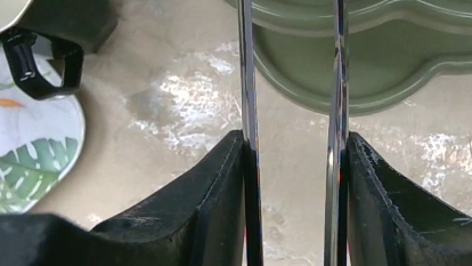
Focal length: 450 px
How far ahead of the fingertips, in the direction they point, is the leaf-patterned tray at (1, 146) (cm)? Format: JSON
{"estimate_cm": 10.6}

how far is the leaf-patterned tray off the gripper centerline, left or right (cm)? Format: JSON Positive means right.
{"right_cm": -23.5}

